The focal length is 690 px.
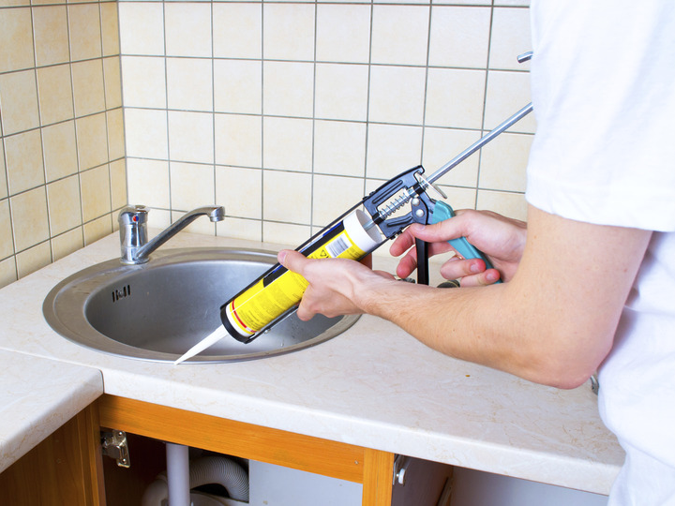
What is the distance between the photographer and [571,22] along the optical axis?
0.50m

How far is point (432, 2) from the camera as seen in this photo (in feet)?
4.43

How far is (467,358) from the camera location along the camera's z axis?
73cm

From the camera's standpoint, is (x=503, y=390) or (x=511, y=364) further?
(x=503, y=390)

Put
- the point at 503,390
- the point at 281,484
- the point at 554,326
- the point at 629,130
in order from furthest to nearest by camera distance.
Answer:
the point at 281,484
the point at 503,390
the point at 554,326
the point at 629,130

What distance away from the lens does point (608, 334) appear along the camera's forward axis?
588 millimetres

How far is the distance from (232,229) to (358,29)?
534mm

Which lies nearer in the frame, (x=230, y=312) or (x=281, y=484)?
(x=230, y=312)

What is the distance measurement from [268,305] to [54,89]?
2.34 ft

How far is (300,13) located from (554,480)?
3.35 ft

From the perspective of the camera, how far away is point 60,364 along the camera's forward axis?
1026mm

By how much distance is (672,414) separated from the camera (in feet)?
1.95

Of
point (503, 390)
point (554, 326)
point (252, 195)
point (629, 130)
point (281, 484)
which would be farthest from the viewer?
point (252, 195)

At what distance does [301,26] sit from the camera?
143cm

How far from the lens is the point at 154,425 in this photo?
3.43 ft

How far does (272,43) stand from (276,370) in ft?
2.48

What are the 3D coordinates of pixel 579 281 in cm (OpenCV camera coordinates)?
(19, 2, 55)

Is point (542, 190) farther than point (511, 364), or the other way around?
point (511, 364)

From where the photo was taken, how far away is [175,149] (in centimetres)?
160

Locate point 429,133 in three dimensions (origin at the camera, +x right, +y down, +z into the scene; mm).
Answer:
(190, -245, 1425)

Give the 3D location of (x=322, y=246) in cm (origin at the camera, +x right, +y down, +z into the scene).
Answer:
(-2, -1, 98)

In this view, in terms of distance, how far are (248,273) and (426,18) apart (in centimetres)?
63

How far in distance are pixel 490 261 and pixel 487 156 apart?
438 millimetres
